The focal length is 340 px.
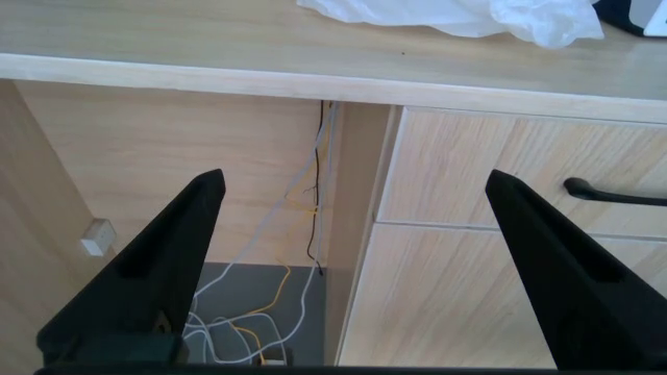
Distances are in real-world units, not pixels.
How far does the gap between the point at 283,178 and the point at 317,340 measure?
501 mm

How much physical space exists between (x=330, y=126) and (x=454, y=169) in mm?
538

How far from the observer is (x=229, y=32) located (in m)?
0.276

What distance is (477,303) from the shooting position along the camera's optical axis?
1.439 ft

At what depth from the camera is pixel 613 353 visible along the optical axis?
70mm

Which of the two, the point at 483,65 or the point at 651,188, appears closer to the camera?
the point at 483,65

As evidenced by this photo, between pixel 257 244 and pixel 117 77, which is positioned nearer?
pixel 117 77

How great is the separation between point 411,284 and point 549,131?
228 mm

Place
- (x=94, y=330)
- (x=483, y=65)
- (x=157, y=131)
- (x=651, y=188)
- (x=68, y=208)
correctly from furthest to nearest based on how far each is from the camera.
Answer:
(x=68, y=208)
(x=157, y=131)
(x=651, y=188)
(x=483, y=65)
(x=94, y=330)

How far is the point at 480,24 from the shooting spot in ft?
0.862

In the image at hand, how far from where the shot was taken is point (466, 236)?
0.343 meters

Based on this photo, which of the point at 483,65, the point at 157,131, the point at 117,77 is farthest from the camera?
the point at 157,131

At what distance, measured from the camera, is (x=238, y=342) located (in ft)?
3.342

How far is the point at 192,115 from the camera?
79.2 cm

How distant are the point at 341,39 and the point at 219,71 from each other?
0.109m

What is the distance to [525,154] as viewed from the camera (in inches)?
10.68

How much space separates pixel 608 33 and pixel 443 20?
0.660ft

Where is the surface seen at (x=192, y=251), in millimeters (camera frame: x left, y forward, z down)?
(42, 100, 17)

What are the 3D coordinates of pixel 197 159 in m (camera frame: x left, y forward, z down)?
(0.355, 0.882, -0.085)

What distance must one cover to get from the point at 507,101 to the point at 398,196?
11.3 centimetres

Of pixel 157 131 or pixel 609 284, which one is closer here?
pixel 609 284

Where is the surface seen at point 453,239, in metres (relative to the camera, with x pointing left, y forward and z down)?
(-0.120, 0.346, 0.047)

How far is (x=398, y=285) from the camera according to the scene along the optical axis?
410mm
